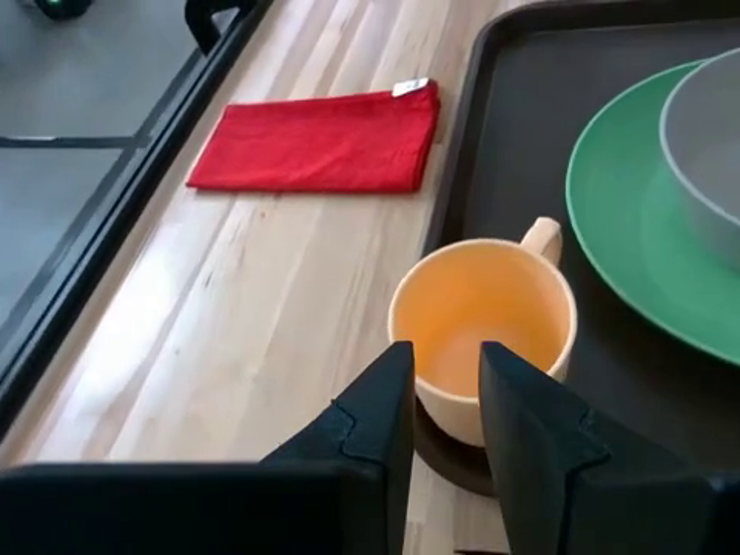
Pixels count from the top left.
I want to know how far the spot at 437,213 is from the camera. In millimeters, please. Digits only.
361
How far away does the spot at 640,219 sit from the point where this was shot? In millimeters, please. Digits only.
326
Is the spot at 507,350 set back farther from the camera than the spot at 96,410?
no
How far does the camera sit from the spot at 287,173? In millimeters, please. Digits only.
450
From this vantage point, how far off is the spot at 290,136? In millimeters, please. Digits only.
482
